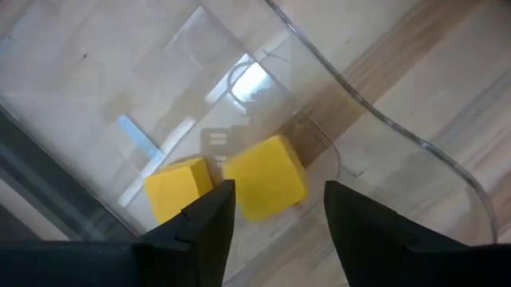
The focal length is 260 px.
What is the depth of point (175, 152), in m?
0.18
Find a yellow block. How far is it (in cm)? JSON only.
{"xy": [176, 186], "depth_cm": 14.7}
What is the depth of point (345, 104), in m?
0.17
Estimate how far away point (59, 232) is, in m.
0.19
